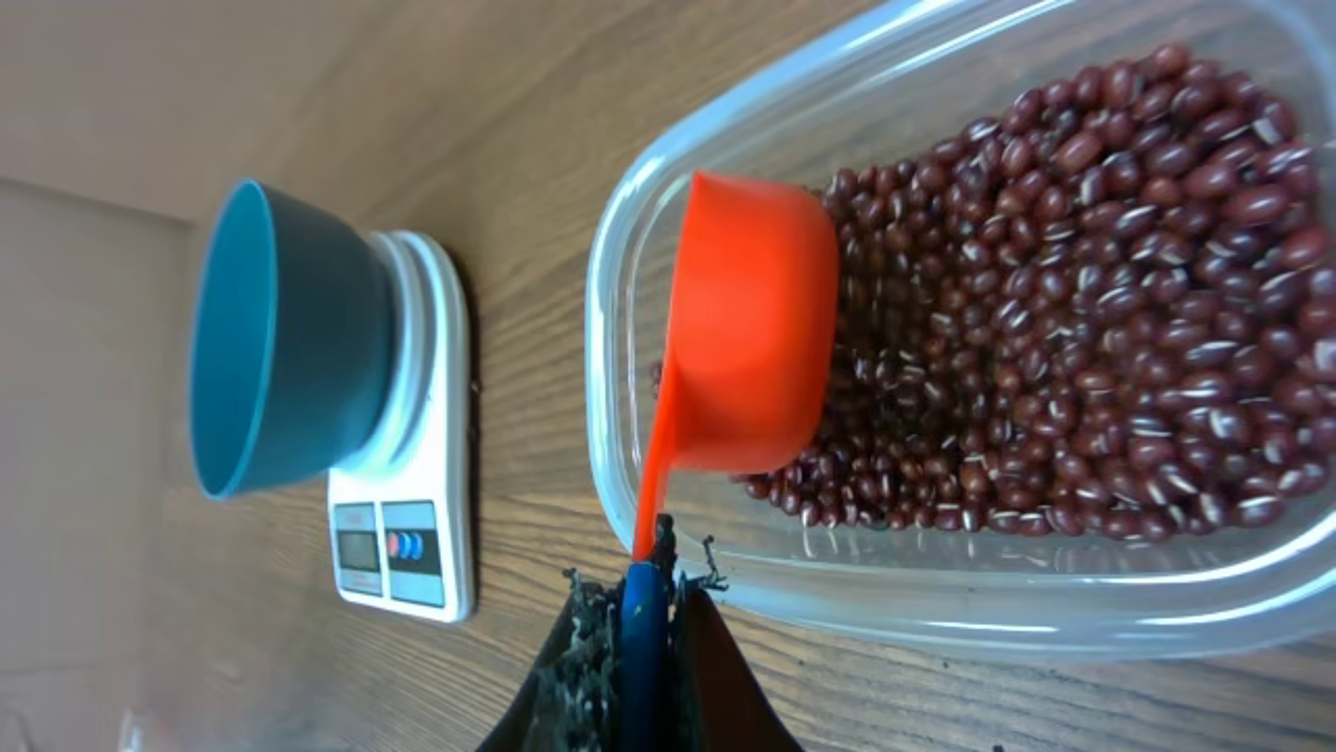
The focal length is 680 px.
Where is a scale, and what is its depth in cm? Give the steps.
Location: (401, 544)
Edges: (395, 232), (402, 612)
Span in pixels = sqrt((402 - 395)^2 + (612 - 232)^2) = 380 px
Actual span ≈ 21.0 cm
Distance = focal length * actual span / span in pixels = 680 * 21.0 / 380 = 37.6 cm
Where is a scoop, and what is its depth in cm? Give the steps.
Location: (758, 249)
Edges: (664, 365), (823, 390)
Span in pixels = sqrt((823 - 664)^2 + (390 - 365)^2) = 161 px
Actual span ≈ 3.0 cm
Distance = focal length * actual span / span in pixels = 680 * 3.0 / 161 = 12.7 cm
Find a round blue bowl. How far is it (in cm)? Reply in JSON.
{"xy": [295, 314], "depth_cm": 30.0}
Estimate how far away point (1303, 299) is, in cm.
10.8
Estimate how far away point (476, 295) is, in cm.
37.8
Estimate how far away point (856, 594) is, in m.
0.134
